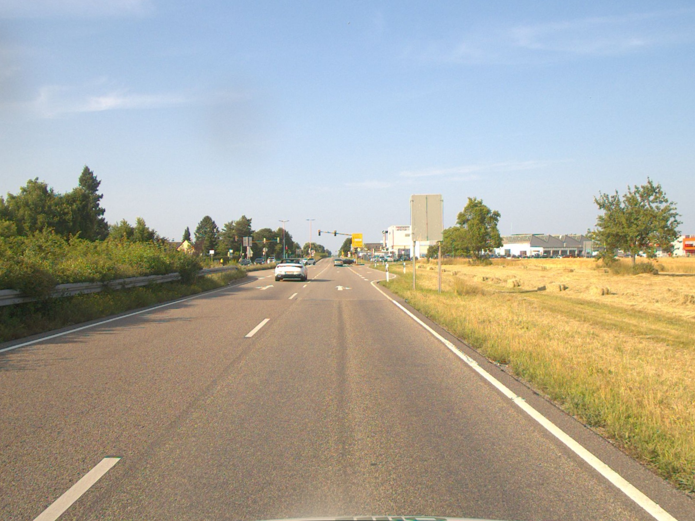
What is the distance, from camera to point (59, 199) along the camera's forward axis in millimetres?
71798

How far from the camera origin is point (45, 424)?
21.1ft

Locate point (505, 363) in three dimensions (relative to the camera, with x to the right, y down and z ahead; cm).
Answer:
(243, 151, 1080)

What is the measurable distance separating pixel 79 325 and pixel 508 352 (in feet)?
30.3

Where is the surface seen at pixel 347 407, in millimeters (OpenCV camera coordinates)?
(-1, 1432, 7190)

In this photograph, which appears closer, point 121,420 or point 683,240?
point 121,420

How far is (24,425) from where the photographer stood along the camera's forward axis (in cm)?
623

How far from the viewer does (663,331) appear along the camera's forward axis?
16.5 meters

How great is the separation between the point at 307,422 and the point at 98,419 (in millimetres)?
1948

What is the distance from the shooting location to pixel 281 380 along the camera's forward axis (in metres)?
8.68

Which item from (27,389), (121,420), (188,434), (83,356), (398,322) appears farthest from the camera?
(398,322)

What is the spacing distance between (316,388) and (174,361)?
2963 millimetres

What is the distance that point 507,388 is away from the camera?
8.26m

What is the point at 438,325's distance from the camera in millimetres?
15723

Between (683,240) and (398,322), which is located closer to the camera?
(398,322)

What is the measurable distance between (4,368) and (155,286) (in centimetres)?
1494

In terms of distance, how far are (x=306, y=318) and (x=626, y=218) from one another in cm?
3783

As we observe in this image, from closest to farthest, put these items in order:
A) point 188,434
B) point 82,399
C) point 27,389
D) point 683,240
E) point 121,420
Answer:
point 188,434 < point 121,420 < point 82,399 < point 27,389 < point 683,240

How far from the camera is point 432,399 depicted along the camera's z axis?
7.64 metres

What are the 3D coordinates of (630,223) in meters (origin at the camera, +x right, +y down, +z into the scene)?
(20.10, -2.50, 49.51)

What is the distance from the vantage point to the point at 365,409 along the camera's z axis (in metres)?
7.08

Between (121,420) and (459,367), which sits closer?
(121,420)

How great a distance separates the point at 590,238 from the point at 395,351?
4456 centimetres
